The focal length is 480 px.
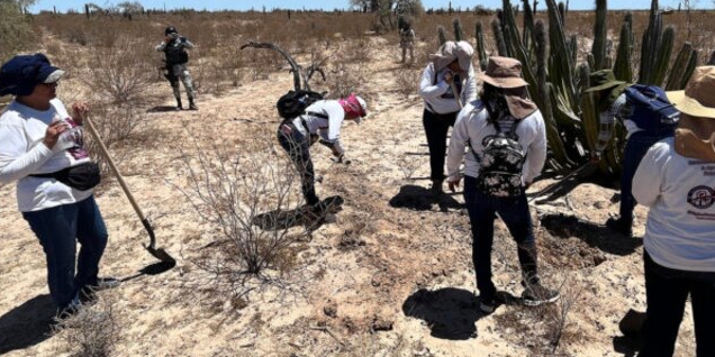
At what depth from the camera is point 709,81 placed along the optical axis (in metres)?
1.65

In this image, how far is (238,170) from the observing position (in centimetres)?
530

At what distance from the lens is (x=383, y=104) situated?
8.35 metres

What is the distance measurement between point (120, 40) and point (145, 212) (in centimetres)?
1589

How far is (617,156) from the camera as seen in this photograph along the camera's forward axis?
164 inches

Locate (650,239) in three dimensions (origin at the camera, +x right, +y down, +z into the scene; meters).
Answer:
(1.16, 0.24, 1.91)

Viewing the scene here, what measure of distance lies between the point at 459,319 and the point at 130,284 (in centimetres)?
221

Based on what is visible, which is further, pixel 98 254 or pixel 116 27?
pixel 116 27

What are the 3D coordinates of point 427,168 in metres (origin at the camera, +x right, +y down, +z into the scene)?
(0.77, -0.11, 5.27)

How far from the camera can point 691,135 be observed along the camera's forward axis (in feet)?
5.38

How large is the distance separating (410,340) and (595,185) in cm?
276

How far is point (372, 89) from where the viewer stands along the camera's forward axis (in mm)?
9614

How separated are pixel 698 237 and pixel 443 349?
139 centimetres

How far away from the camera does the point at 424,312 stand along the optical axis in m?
2.95

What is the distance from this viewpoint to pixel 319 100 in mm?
3843

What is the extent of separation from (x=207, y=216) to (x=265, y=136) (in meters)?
2.55

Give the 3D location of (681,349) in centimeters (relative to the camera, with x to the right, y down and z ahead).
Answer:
(169, 89, 253)

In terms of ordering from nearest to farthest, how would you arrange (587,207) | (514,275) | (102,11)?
(514,275), (587,207), (102,11)

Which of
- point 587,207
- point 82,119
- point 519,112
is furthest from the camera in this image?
point 587,207

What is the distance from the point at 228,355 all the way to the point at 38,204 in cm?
124

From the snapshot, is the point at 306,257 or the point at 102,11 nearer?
the point at 306,257

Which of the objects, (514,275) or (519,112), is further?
(514,275)

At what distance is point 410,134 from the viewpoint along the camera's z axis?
6.57 meters
